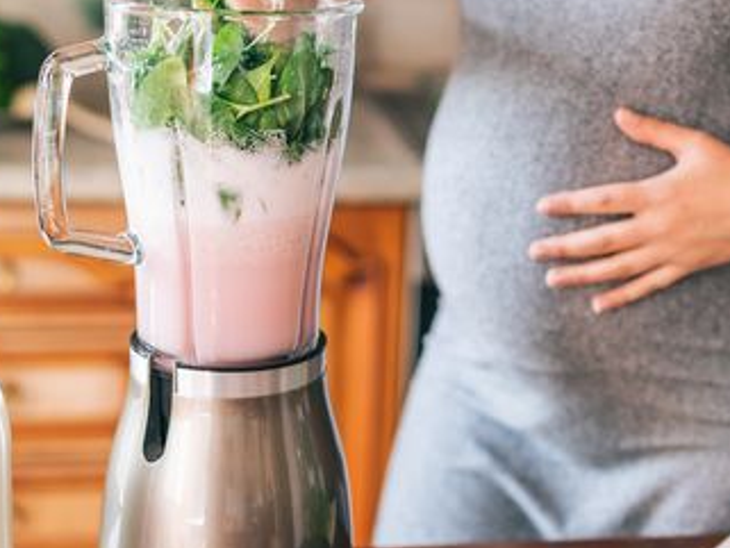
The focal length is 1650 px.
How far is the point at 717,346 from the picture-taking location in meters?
1.25

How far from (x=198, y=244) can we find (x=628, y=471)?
52 cm

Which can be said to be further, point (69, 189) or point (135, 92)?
point (69, 189)

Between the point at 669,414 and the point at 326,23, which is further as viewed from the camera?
the point at 669,414

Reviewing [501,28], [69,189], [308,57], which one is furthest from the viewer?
[69,189]

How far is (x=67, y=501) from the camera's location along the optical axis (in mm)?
2122

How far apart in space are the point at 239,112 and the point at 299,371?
0.48 ft

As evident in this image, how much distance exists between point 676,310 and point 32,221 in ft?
3.19

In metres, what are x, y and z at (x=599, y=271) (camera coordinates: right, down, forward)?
(0.17, 0.00, 1.20)

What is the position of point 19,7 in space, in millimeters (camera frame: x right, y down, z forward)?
(-500, -387, 2429)

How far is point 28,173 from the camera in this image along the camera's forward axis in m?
1.94

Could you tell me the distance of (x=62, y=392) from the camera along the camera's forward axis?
2.07m

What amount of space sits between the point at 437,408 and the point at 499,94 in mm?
259

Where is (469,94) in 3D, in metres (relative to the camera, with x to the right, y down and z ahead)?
(0.08, -0.14, 1.29)

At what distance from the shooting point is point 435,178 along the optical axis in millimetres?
1316

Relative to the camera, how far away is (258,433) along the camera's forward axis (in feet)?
2.88

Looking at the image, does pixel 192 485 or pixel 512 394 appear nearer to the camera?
pixel 192 485

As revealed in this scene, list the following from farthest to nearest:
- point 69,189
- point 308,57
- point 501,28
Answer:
point 69,189, point 501,28, point 308,57

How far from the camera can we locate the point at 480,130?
127cm

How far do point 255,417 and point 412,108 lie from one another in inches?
59.9

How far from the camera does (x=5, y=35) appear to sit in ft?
7.18

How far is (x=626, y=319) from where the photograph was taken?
4.08 ft

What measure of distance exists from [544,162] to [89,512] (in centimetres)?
109
